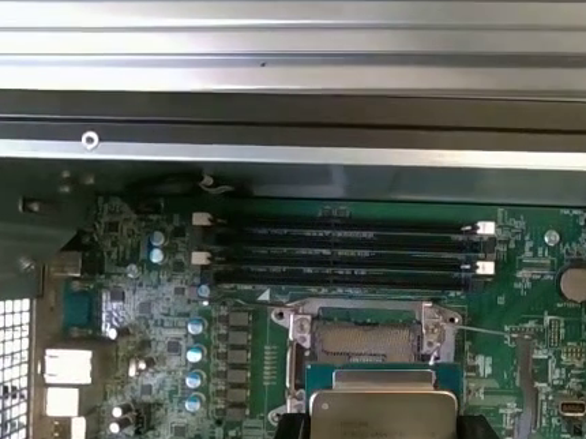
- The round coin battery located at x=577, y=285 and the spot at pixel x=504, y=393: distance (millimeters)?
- roughly 70 millimeters
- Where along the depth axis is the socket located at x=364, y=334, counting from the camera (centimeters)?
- roughly 28.1 centimeters
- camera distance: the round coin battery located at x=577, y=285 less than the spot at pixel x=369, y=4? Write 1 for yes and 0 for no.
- 1
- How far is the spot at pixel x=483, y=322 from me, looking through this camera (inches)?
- roughly 11.0 inches
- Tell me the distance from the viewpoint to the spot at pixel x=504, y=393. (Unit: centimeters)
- roughly 27.5 centimeters
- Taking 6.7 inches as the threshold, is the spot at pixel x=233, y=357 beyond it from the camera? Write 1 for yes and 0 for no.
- 1
